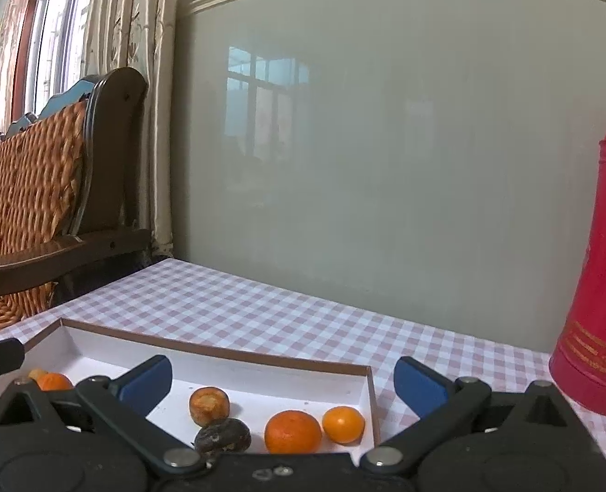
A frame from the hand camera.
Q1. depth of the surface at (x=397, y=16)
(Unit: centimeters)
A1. Roughly 38.7 centimeters from the viewpoint.

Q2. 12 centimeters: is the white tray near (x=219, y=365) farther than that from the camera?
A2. Yes

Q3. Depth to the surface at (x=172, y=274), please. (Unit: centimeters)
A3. I'd say 55.1 centimeters.

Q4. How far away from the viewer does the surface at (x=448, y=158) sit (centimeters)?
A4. I'd say 40.2 centimeters.

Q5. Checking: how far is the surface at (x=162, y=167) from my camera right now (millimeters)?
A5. About 592 millimeters from the camera.

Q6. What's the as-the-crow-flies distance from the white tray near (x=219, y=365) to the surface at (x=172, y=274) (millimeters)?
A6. That's roughly 320 millimeters.

